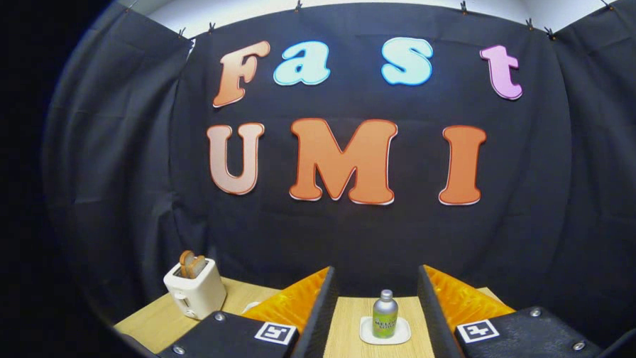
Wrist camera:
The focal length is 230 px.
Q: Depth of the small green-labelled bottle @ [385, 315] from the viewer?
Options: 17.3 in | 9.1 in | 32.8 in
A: 17.3 in
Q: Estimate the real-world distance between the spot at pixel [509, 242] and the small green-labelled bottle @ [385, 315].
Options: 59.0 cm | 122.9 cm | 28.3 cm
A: 59.0 cm
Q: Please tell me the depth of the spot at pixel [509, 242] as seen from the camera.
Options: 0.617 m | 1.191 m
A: 0.617 m
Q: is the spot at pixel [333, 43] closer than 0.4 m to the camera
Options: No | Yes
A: No
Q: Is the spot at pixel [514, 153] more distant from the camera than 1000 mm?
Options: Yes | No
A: No
